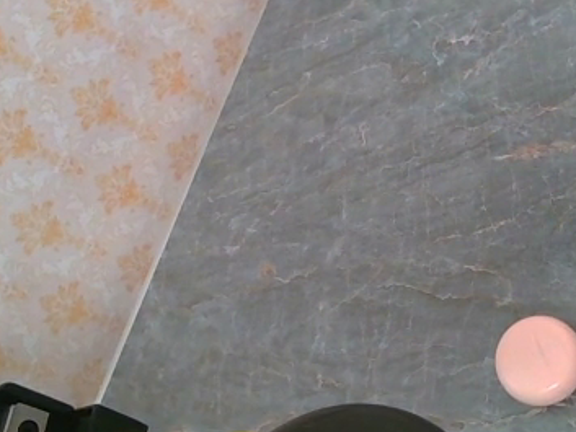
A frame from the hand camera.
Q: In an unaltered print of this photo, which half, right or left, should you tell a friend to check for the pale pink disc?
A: Right
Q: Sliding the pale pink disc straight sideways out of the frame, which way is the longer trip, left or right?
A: Left
